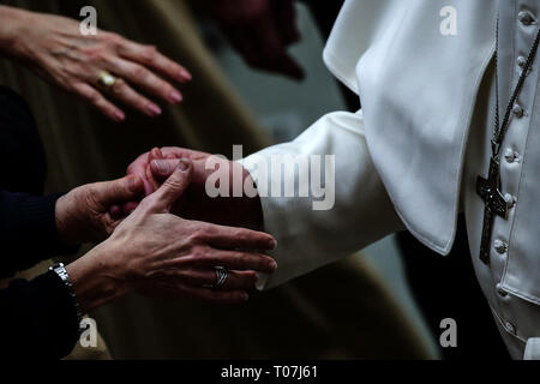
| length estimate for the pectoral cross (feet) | 0.3 |
